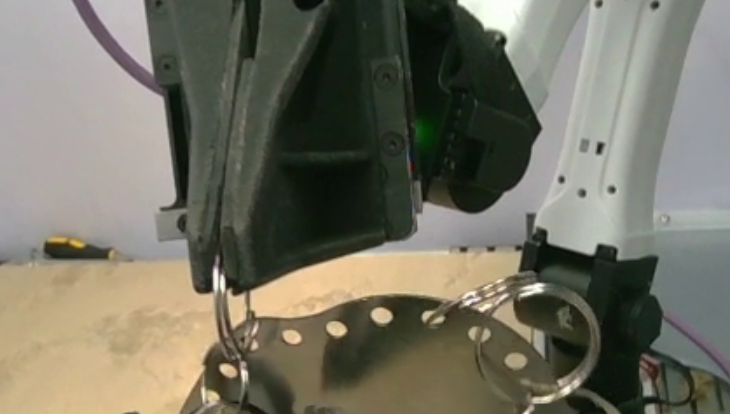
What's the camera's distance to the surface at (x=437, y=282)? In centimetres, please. 79.4 cm
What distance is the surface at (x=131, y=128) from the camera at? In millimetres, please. 892 mm
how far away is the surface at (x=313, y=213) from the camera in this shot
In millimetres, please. 185 mm
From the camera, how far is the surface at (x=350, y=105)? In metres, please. 0.205 m
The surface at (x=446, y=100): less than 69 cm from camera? Yep
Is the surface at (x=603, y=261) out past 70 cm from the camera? Nope
